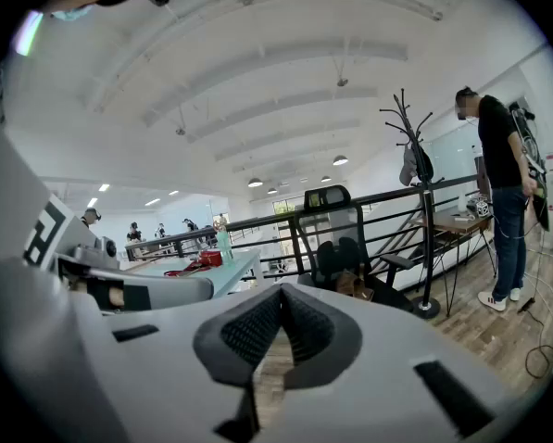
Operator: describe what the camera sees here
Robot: A wide-angle view past a gripper's dark jaws of a bright white workspace with an office chair, a railing, a coat stand, a table and a person standing on the right.
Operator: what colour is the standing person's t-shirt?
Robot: Black
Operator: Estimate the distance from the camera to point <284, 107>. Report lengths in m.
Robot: about 2.83 m
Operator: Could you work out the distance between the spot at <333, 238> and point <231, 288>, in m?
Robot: about 0.73 m
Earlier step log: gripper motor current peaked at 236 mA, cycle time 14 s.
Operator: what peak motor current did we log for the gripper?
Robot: The gripper motor current peaked at 236 mA.
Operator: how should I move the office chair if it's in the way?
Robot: Hold it by the backrest and roll it slowly, keeping clear of the railing and the coat stand.
